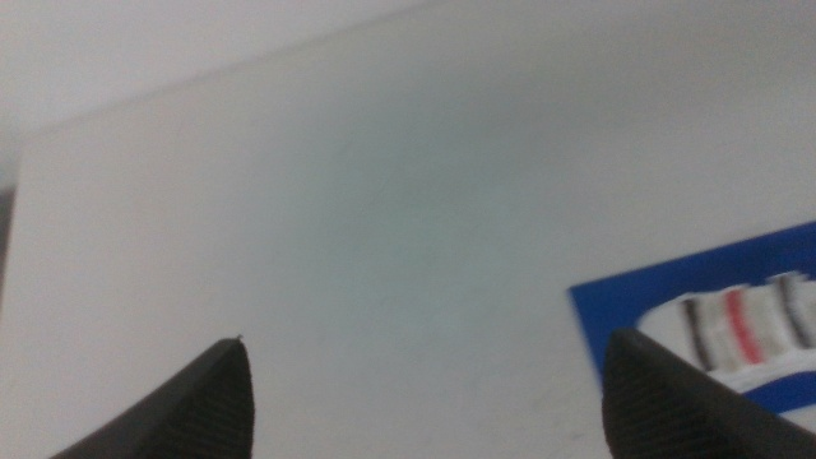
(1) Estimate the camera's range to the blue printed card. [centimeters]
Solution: 33.1 centimeters
